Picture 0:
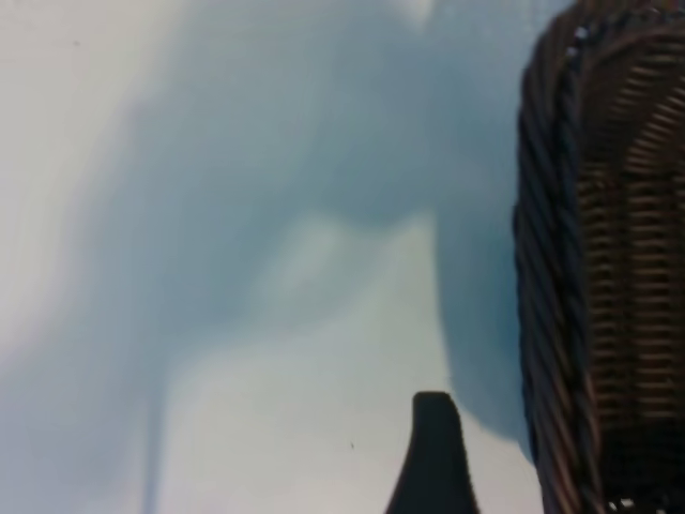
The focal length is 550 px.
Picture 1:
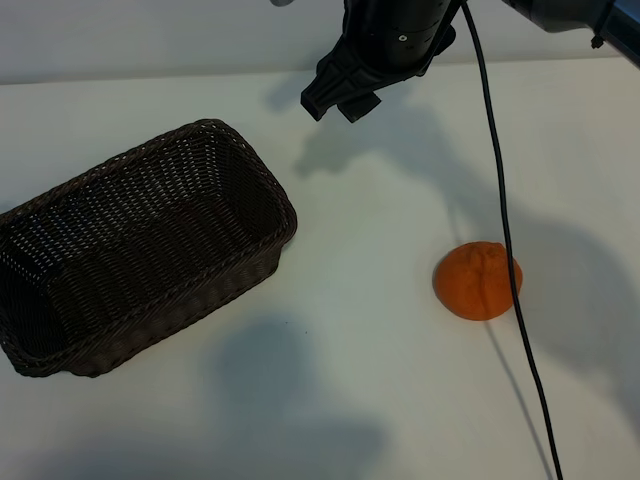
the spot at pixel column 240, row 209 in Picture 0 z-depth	0.225 m
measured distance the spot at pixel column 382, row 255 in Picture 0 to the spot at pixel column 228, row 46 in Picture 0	0.106 m
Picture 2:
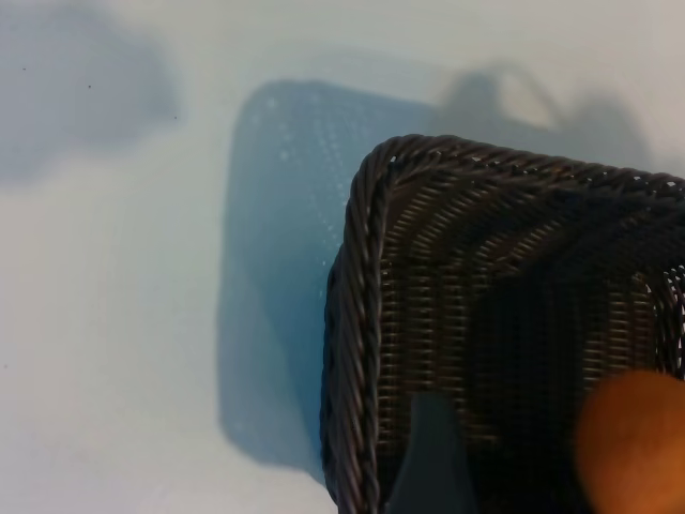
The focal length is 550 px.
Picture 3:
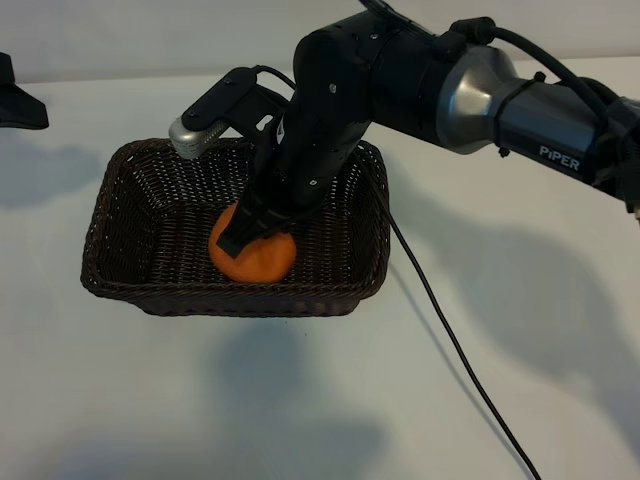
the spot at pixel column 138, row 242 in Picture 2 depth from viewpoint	0.266 m
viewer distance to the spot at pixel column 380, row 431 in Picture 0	0.224 m
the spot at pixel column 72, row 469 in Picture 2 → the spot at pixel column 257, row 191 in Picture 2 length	0.153 m
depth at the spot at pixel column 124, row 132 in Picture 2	0.271 m
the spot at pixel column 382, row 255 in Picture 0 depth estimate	0.230 m
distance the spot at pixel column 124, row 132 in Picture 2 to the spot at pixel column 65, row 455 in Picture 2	0.149 m
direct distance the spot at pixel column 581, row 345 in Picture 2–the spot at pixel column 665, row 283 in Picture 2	0.073 m
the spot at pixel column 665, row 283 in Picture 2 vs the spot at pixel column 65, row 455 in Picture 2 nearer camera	the spot at pixel column 65, row 455 in Picture 2
